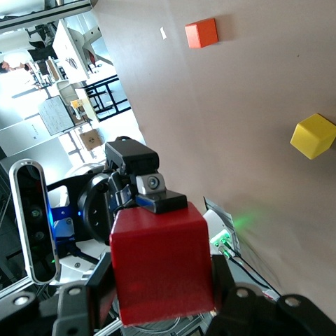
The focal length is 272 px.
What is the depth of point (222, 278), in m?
0.126
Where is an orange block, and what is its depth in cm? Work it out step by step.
Position in the image: (200, 32)
Edges: (187, 37), (216, 30)
Span in pixels = sqrt((216 - 187)^2 + (37 - 30)^2) = 30 px
True span ≈ 6.8 cm
Depth = focal length * true span / span in pixels = 272 * 6.8 / 30 = 61.7 cm
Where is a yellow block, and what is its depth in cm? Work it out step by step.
Position in the image: (316, 136)
Edges: (300, 152), (327, 119)
Span in pixels = sqrt((327 - 300)^2 + (152 - 119)^2) = 43 px
True span ≈ 7.0 cm
Depth = focal length * true span / span in pixels = 272 * 7.0 / 43 = 44.3 cm
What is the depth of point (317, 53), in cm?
42.1
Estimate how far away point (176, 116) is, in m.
1.029
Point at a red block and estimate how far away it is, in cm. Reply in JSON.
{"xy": [162, 265], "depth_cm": 13.2}
